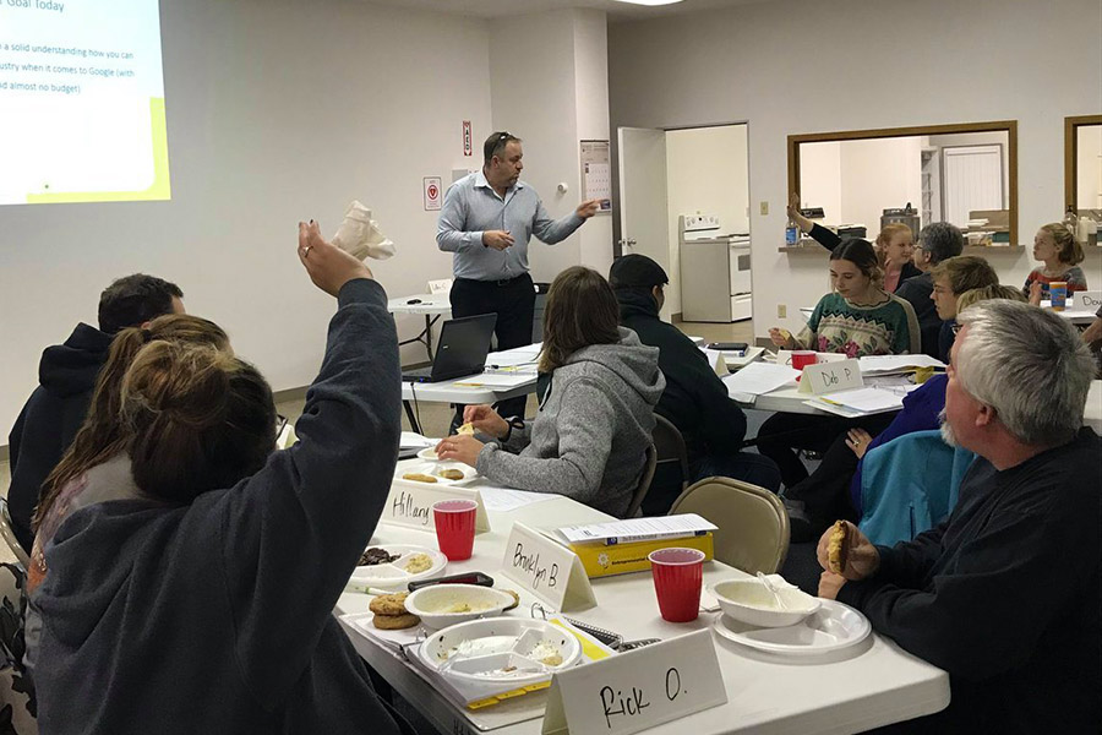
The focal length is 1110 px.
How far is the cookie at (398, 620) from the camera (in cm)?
187.3
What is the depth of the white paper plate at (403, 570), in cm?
214.8
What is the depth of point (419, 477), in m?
2.816
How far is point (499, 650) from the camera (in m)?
1.739
